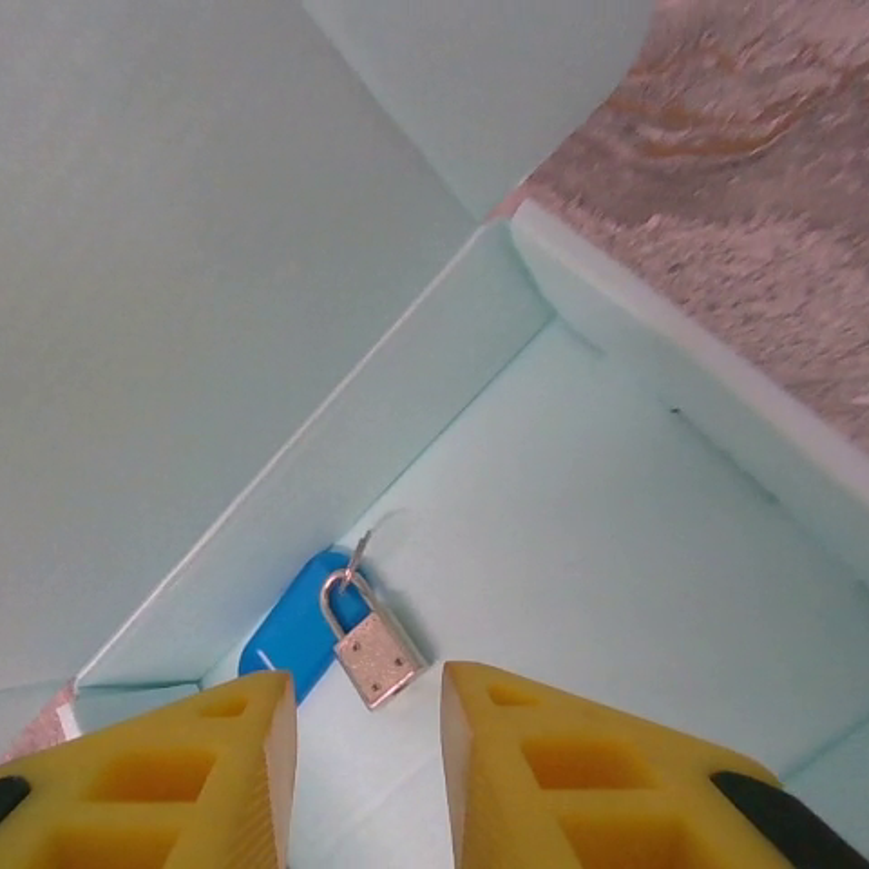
Which way do you shift the gripper sideways to narrow the gap between it and the blue tag at (292, 625)? left
The blue tag at (292, 625) needs to end up where the small silver padlock at (375, 654) is; how far left/right, up/down and forward/back should it go by the camera's axes? (in centimetres) A rough figure will do. 2 cm right, 0 cm down, 2 cm back
